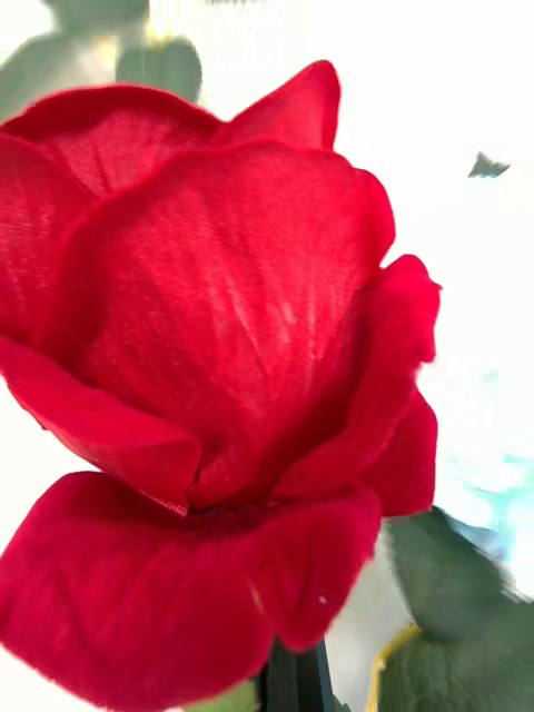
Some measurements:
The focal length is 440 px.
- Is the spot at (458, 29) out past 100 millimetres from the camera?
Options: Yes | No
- Yes
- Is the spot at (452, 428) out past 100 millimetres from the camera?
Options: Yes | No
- Yes
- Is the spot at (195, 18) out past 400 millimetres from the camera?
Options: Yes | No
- No
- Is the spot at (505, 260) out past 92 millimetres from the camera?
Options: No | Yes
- Yes
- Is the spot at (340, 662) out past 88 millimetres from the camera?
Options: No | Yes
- Yes
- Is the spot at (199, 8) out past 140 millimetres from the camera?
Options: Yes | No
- Yes
